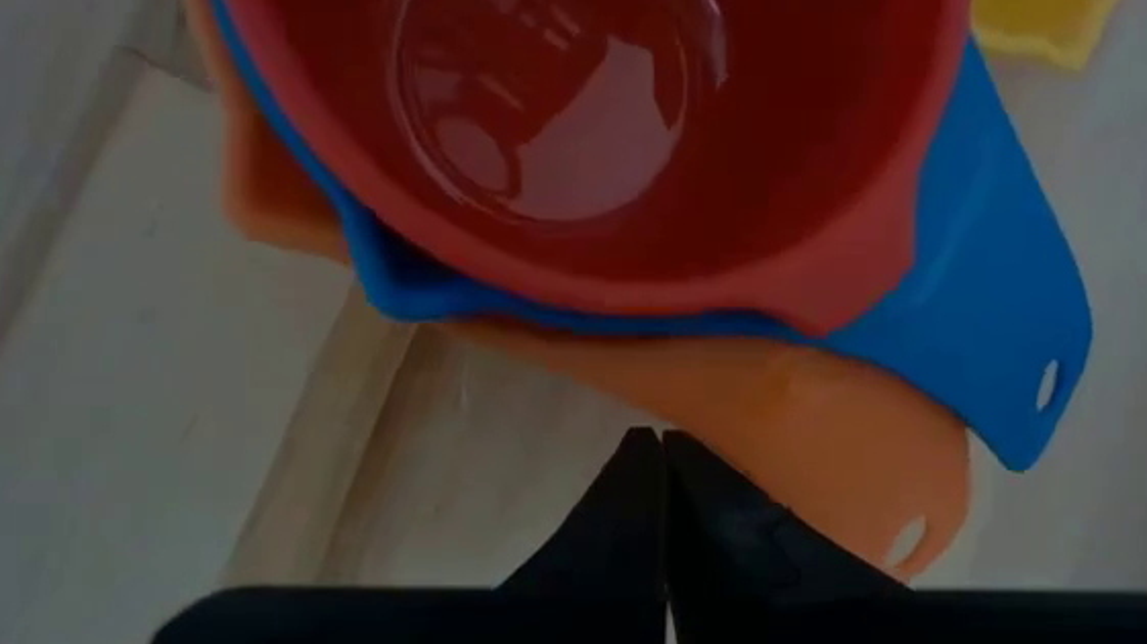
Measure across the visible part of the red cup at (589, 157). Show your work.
Physical span: about 5.8 cm
Edge pixels: (319, 157), (923, 157)
Apparent span = 923 - 319 = 604 px
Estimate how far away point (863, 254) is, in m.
0.069
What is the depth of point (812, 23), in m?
0.083
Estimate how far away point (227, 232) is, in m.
0.110
